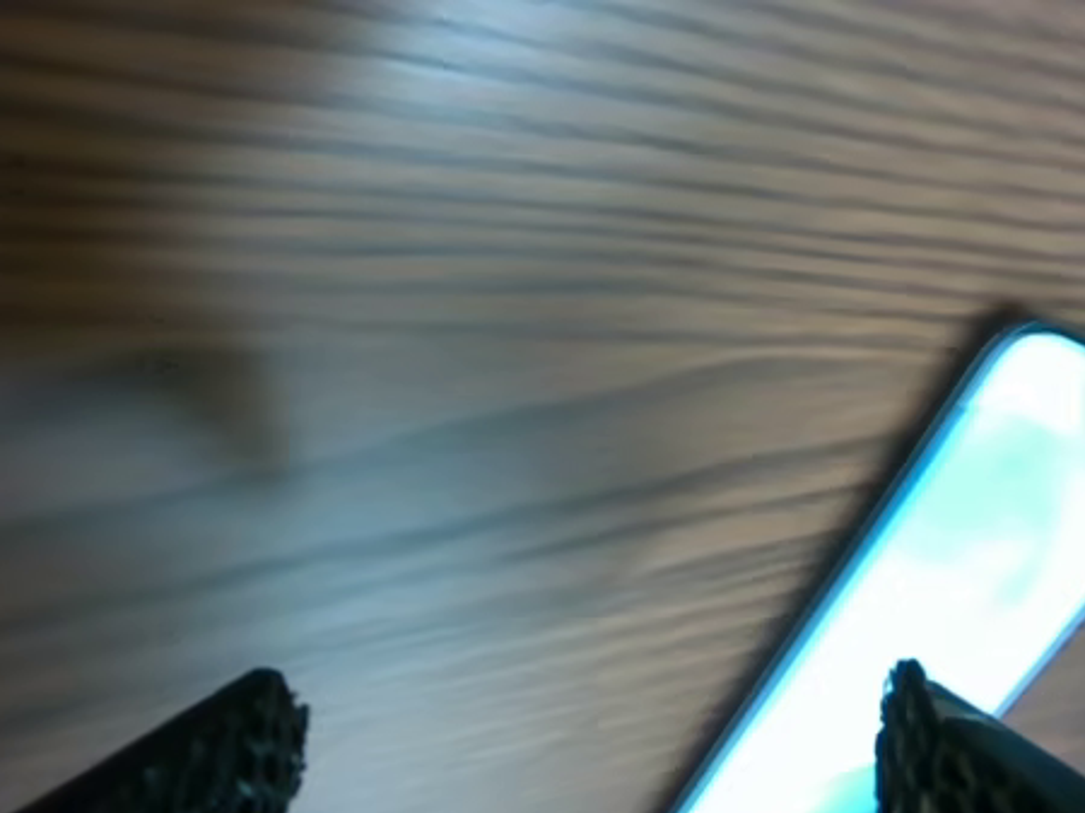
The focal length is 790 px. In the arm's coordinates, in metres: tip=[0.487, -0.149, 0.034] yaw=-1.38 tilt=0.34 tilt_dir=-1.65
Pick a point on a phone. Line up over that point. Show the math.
Phone: at (1071, 445)
Spot straight below the gripper: (515, 523)
Offset right in the picture ≈ 0.104 m
Offset up in the picture ≈ 0.001 m
Picture right, in the arm's axes = (cos(yaw), sin(yaw)) = (cos(-1.38), sin(-1.38)) = (0.190, -0.982)
Picture up, in the arm's axes = (-sin(yaw), cos(yaw)) = (0.982, 0.190)
Move = offset right × picture right + offset up × picture up = 0.104 × (0.190, -0.982) + 0.001 × (0.982, 0.190) = (0.021, -0.102) m
New position = tip + move = (0.487, -0.149) + (0.021, -0.102) = (0.508, -0.251) m
Distance to move = √(0.021² + (-0.102)²) = 0.104 m
Already lined up (within 0.02 m)? 0.104 ≥ 0.02, so no
